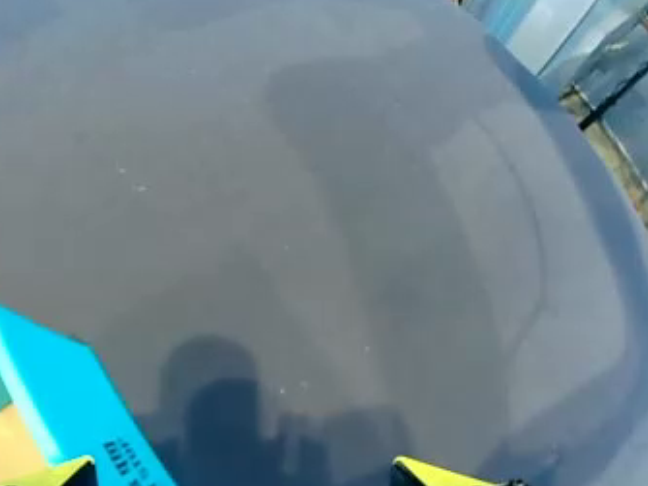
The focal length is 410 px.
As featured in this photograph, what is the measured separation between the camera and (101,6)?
0.404 meters

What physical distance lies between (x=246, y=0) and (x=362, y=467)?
0.513 m

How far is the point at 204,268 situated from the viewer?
30.1 cm

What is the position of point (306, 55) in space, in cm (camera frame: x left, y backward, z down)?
(1.1, -41.6, -20.6)

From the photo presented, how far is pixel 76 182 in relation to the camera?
1.005 ft

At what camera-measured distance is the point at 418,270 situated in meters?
0.342

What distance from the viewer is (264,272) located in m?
0.311

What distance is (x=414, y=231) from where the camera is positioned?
356 mm

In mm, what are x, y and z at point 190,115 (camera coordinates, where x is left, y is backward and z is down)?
(118, -355, -122)

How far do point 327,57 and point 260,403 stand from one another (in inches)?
14.05

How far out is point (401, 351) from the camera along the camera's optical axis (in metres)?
0.311

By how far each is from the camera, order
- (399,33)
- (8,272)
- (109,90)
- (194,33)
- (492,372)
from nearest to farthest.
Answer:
(8,272) < (492,372) < (109,90) < (194,33) < (399,33)

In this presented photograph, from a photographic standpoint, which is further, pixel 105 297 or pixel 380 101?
pixel 380 101

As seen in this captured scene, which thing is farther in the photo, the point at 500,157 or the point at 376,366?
the point at 500,157

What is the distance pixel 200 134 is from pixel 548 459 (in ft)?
1.447

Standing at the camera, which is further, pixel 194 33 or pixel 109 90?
pixel 194 33

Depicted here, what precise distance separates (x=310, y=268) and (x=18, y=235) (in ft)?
0.823

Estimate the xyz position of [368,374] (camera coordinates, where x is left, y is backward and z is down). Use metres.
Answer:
(-0.036, -0.298, 0.098)

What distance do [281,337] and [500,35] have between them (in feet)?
2.771

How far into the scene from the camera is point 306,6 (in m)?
0.456

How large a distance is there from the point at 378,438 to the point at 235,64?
372 mm

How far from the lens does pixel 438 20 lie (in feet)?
1.659

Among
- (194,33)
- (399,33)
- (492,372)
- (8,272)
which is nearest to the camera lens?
(8,272)
